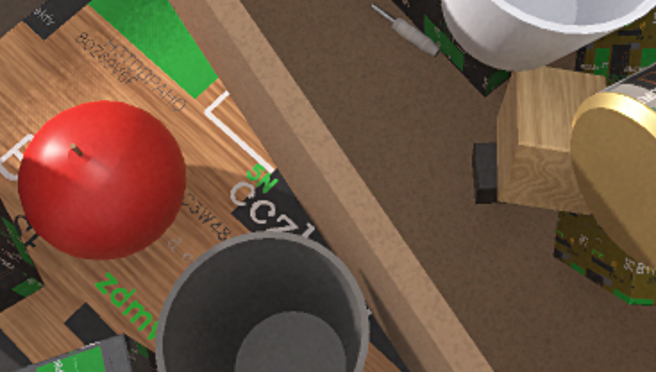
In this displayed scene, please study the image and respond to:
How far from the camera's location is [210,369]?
0.44m

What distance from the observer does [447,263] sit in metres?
0.48

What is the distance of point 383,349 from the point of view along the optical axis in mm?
476

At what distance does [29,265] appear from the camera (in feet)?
1.62

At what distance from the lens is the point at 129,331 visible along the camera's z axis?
0.49 metres

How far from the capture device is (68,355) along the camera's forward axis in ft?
1.38

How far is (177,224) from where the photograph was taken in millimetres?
507
